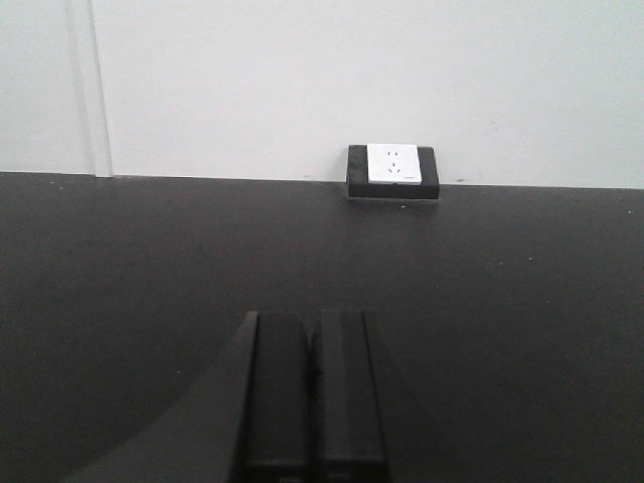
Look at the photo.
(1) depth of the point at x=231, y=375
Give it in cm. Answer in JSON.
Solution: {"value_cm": 9.1}
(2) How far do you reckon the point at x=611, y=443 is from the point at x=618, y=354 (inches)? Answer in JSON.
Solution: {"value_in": 4.6}
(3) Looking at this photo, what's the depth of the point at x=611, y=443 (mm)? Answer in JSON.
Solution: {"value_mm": 341}
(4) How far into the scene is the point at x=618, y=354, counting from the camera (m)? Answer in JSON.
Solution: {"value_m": 0.434}
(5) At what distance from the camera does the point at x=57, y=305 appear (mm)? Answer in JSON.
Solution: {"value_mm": 484}
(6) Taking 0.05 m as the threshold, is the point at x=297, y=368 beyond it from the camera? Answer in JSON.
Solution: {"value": true}
